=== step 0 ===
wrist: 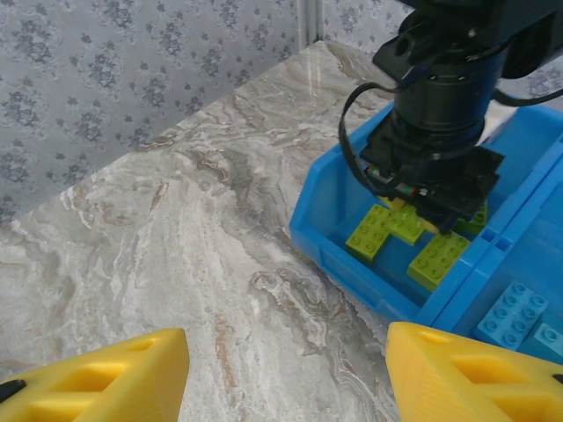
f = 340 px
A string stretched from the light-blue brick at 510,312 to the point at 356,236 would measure 150mm.
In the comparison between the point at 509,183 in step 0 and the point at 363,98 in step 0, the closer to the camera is the point at 509,183 in step 0.
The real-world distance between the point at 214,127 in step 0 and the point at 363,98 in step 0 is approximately 240mm.
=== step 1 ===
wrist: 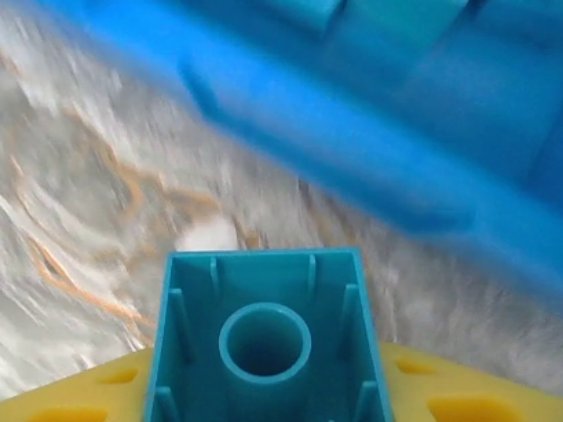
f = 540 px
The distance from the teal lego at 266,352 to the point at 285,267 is 14mm.
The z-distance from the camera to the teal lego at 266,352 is 92mm.
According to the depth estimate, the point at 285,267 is 94mm from the camera.
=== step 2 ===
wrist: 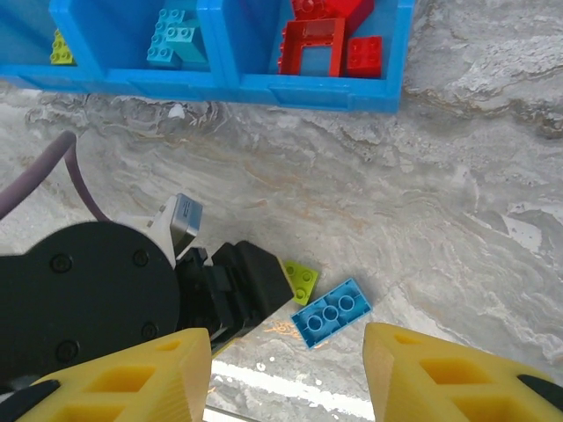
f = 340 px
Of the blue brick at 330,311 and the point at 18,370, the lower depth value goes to the point at 18,370.
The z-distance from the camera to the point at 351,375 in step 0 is 299mm.
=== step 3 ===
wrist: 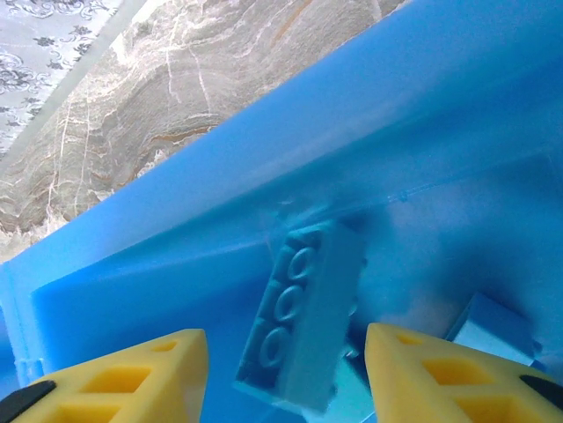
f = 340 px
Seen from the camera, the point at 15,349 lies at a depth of 102mm.
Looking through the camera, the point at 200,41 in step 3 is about 204mm away.
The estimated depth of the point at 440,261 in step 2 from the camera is 295mm.
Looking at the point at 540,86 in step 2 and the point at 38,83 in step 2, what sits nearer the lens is the point at 540,86 in step 2.
